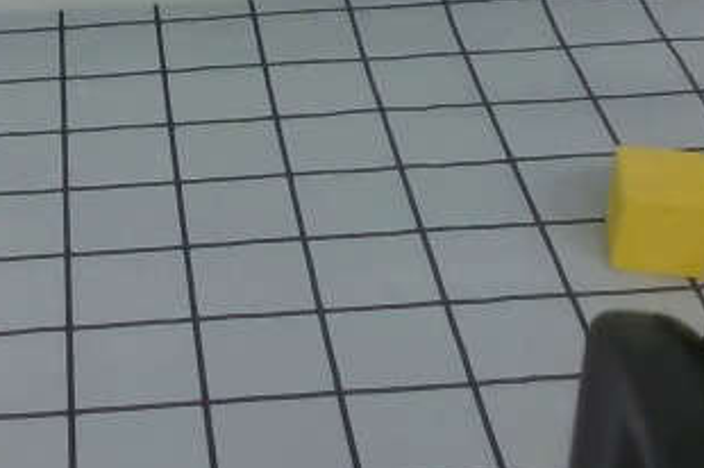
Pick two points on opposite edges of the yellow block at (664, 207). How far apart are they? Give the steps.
True size ≈ 5.0 cm
Opposite edges: (658, 274), (670, 150)
Size in the image = sqrt((670 - 658)^2 + (274 - 150)^2) = 125 px
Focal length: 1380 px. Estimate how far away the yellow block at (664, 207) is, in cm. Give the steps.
Depth = focal length * true size / size in the image = 1380 * 5.0 / 125 = 55.2 cm
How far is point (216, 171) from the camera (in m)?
0.624
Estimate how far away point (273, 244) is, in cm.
58.3
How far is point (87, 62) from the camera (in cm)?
69.9
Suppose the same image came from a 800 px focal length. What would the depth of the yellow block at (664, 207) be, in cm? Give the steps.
Depth = focal length * true size / size in the image = 800 * 5.0 / 125 = 32.0 cm
